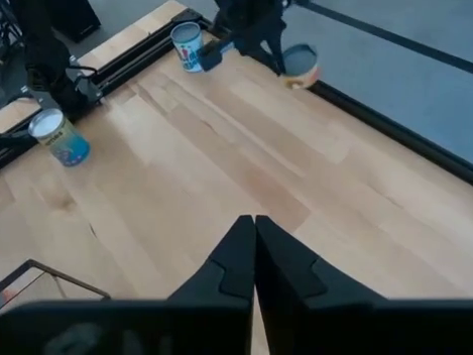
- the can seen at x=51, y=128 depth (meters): 0.591
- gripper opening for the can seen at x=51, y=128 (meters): 0.061
